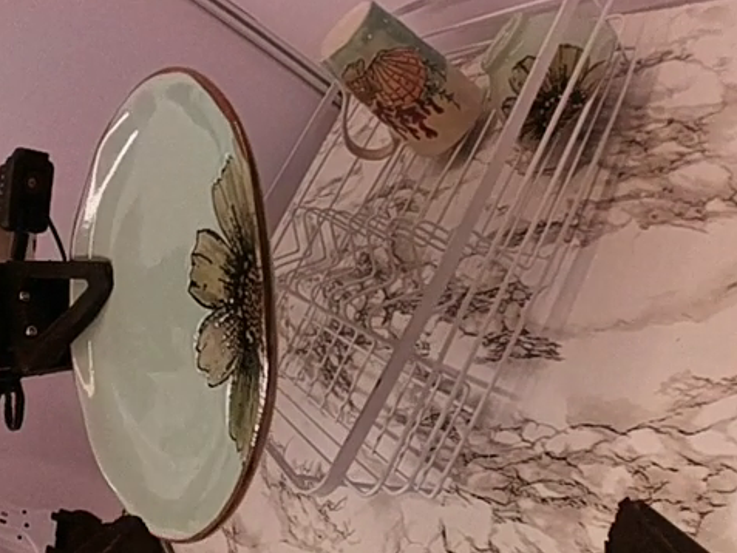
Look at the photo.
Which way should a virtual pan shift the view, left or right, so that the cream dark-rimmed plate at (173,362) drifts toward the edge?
Right.

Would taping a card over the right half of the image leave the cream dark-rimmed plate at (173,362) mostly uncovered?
Yes.

